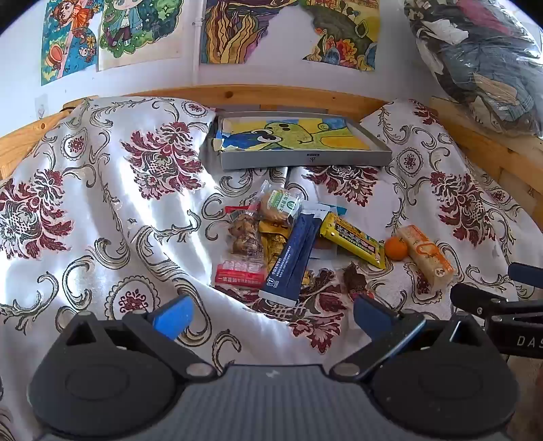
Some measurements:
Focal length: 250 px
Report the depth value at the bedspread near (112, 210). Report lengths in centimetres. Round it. Looks like 28 cm.
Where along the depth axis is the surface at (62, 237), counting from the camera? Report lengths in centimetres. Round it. I'd say 24 cm.
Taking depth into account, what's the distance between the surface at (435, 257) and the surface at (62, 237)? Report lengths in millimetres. Approximately 488 mm.
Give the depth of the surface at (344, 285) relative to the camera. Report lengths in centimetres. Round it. Maybe 28 cm.
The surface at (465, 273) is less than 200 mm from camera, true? No.
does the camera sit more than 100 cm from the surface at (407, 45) No.
